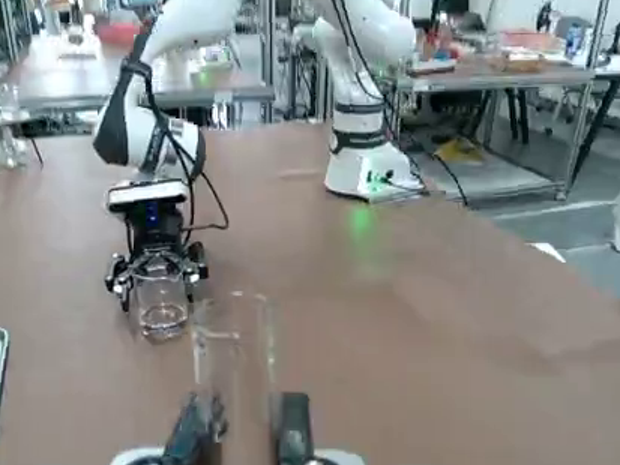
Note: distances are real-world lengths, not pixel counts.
The estimated distance from the point at [86, 257] to the point at [174, 233] is 27.5 cm.
Seen from the camera, the point at [427, 290] lies further off than the point at [156, 378] by about 22.8 cm.
The distance of the point at [515, 440] from the point at [156, 378] is about 43.1 cm.
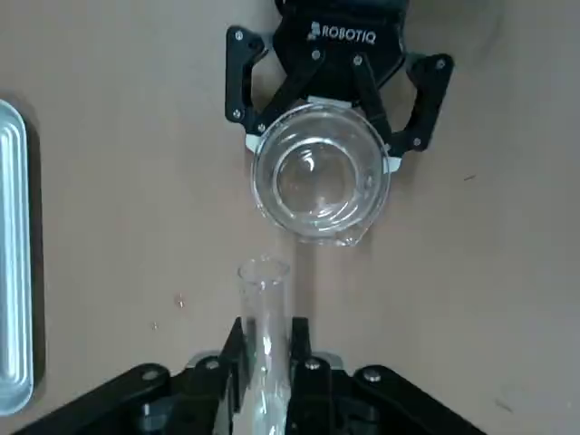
The estimated distance from the point at [349, 240] to the point at [270, 313] is 16.9 cm.
Seen from the camera, the point at [166, 103] lies further off than the point at [281, 203] by about 7.0 cm.
The distance of the point at [102, 33] from the point at [211, 414] is about 31.0 cm.
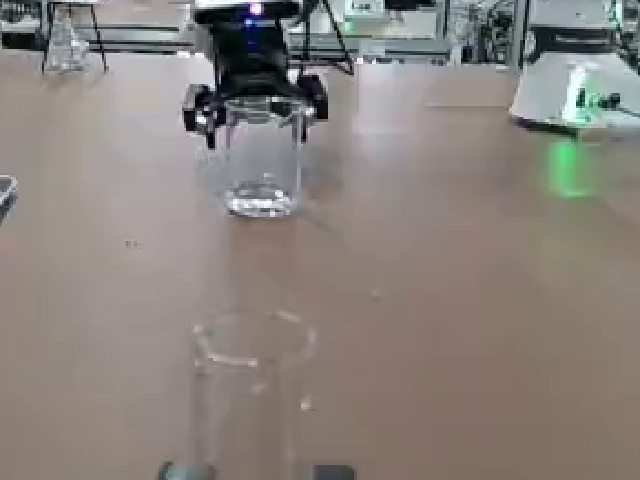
The estimated distance from the point at [461, 286] to the table seen at [523, 352] is 11.1 cm.
Seen from the camera, the point at [397, 151] lies further off than the point at [370, 264] by about 39.3 cm.
The distance of the point at [397, 151] from the point at [370, 264] is about 41.7 cm.
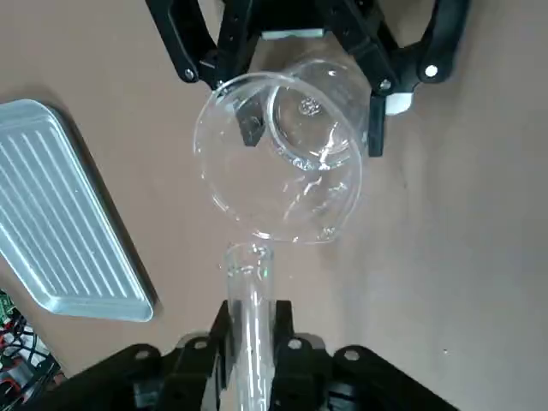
The estimated distance from the point at [44, 156] to the point at [139, 81] is 14.1 cm.
The distance of the point at [281, 56] from the point at [326, 234] is about 12.4 cm.
